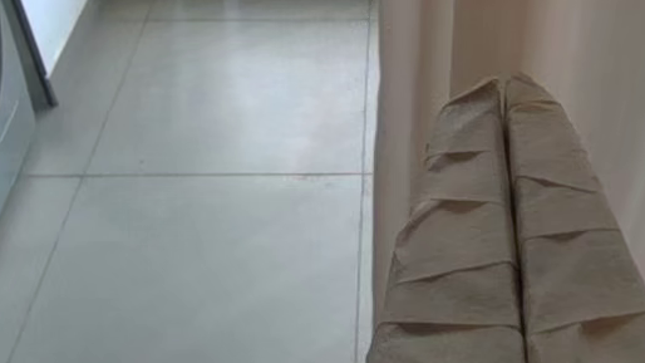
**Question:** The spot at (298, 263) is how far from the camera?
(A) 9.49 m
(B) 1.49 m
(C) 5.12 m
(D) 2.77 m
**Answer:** B

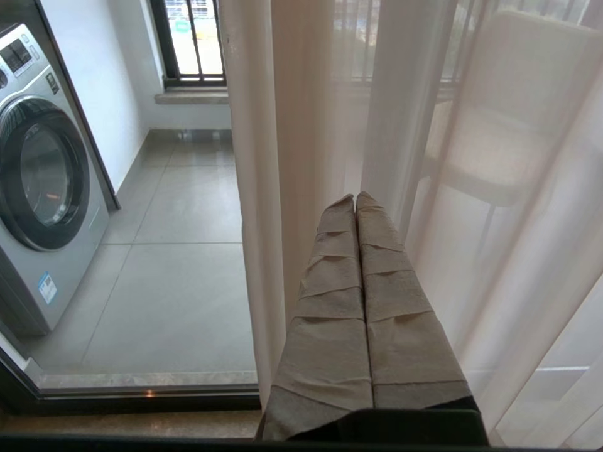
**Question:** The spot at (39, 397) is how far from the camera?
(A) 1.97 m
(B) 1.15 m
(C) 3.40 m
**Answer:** B

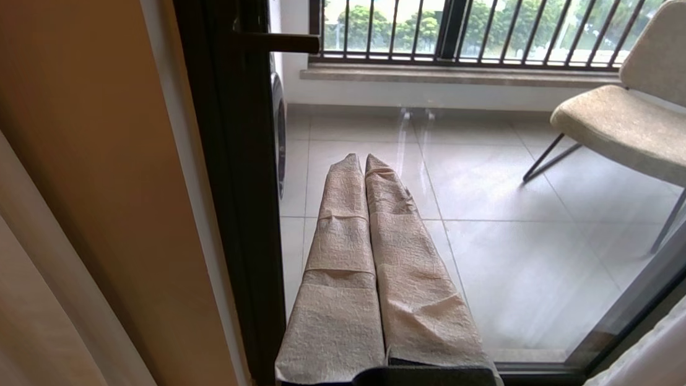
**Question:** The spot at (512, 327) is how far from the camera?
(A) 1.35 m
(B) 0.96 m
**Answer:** A

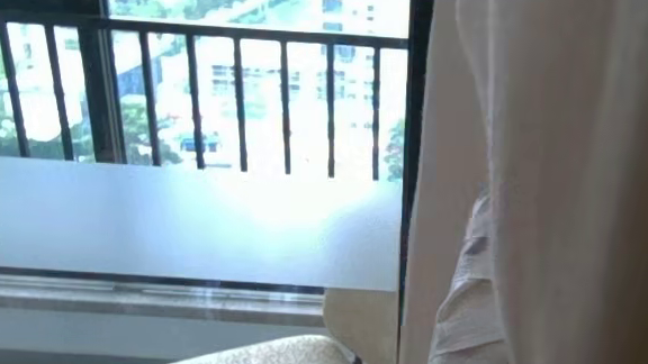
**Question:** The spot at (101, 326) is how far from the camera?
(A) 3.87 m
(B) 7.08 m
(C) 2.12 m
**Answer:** C

